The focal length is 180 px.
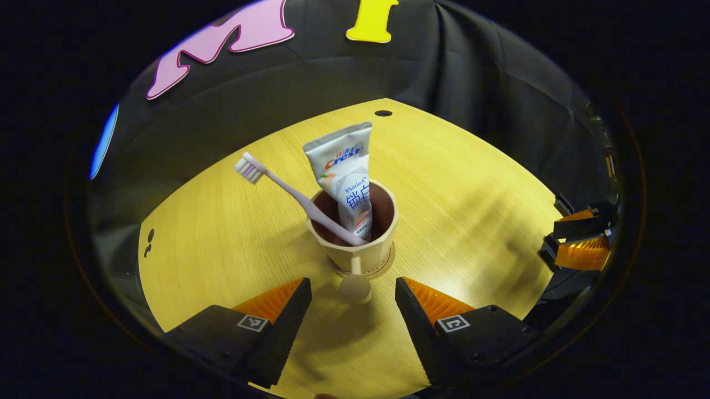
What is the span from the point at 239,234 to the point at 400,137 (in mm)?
419

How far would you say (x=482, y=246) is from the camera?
20.8 centimetres

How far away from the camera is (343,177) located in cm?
12.6

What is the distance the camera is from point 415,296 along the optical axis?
104 millimetres

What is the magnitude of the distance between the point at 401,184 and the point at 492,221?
178mm

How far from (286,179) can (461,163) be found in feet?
1.191

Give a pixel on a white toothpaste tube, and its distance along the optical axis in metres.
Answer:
(344, 165), 0.123 metres

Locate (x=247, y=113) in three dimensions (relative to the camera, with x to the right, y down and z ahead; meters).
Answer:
(-0.275, -0.266, 0.342)

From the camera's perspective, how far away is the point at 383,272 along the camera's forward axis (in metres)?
0.208

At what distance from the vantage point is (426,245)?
22.5 centimetres

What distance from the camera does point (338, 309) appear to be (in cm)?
18.3

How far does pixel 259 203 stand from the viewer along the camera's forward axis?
296 millimetres

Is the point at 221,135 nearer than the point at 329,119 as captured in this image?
Yes

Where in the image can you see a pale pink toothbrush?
[288,190]

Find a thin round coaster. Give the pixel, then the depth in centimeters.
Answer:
(389, 263), 21.5 centimeters

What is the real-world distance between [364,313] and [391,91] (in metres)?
0.751

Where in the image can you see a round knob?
[356,287]

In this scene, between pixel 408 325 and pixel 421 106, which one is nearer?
pixel 408 325

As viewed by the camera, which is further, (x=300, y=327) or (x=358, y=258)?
(x=300, y=327)

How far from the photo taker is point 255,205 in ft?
0.962

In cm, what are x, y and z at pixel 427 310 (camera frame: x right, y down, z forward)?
(4.5, 7.3, 8.3)
